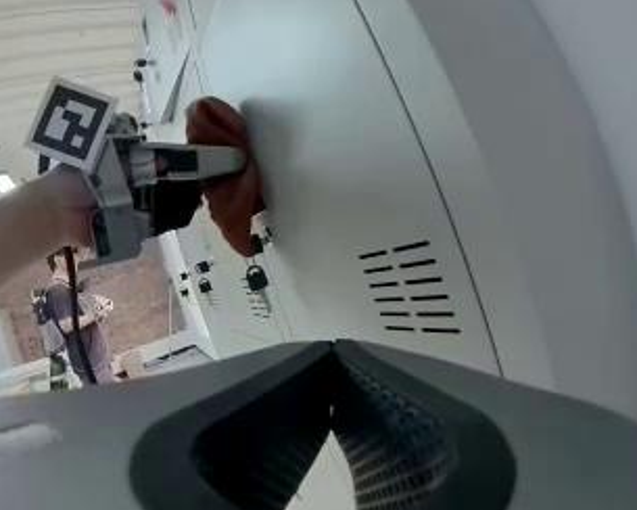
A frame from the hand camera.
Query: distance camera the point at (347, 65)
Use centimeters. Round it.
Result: Approximately 17 centimeters.
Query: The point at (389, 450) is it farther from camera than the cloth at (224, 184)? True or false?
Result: False.
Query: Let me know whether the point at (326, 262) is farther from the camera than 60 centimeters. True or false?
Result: False.
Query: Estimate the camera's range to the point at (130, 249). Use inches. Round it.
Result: Approximately 10 inches.
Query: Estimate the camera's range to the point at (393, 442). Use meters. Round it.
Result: Approximately 0.08 meters.
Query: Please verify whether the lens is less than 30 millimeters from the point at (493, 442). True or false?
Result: False.
